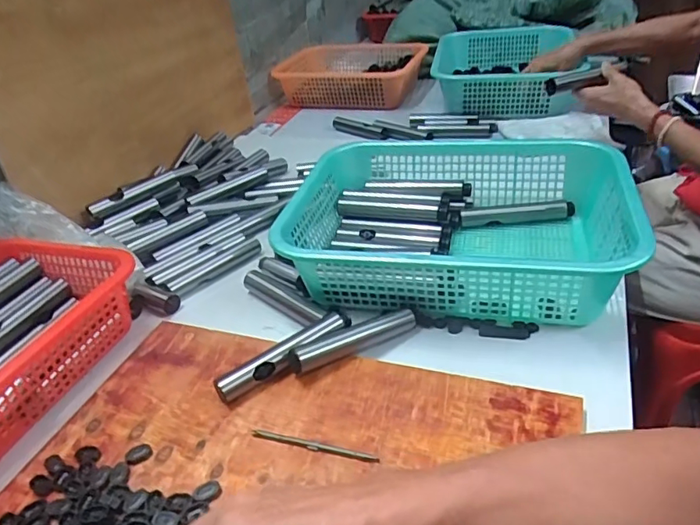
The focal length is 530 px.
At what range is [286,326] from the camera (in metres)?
0.604

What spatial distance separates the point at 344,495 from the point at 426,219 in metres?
0.430

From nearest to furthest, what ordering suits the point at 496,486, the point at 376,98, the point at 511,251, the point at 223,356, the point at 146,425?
1. the point at 496,486
2. the point at 146,425
3. the point at 223,356
4. the point at 511,251
5. the point at 376,98

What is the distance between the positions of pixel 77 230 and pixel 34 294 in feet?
0.293

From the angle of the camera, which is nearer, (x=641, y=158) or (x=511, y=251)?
(x=511, y=251)

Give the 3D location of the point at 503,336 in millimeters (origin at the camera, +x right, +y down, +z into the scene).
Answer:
(161, 77, 550)

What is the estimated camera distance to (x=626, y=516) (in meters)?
0.322

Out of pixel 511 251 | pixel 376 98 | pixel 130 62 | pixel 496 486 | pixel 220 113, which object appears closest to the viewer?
pixel 496 486

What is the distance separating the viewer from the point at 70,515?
41.7cm

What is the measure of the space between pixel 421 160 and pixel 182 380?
0.437 m

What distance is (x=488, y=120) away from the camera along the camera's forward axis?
1.060 meters

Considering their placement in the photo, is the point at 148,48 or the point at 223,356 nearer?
the point at 223,356

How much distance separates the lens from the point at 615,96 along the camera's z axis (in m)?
0.838

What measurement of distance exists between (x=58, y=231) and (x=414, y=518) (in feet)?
1.805

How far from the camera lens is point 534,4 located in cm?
132.7

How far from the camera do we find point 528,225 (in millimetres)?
705

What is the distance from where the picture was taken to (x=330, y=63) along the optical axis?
1.397 m

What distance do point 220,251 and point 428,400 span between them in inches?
15.21

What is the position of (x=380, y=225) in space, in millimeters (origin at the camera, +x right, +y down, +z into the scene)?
(42, -50, 708)

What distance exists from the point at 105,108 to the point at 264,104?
464 mm

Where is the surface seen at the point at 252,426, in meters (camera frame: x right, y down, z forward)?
(-0.088, 0.148, 0.476)

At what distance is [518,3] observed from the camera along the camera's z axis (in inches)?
51.04

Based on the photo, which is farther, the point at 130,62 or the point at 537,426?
the point at 130,62
